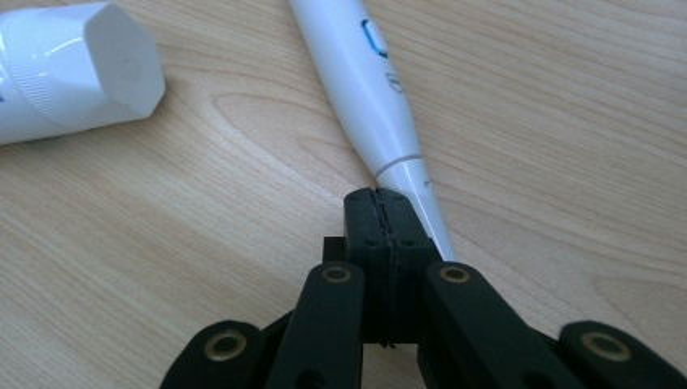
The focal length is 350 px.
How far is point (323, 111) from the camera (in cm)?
13.3
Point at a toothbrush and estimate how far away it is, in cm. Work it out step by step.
Pixel: (342, 34)
Opposite edges: (351, 140), (410, 114)
Size in the image = √((410 - 351)² + (140 - 114)²) = 64 px
Physical size ≈ 1.8 cm
Depth = focal length × physical size / size in the image = 350 × 1.8 / 64 = 9.8 cm
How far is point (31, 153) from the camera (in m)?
0.135
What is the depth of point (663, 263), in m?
0.112
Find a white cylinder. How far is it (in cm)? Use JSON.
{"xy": [81, 80], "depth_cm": 10.3}
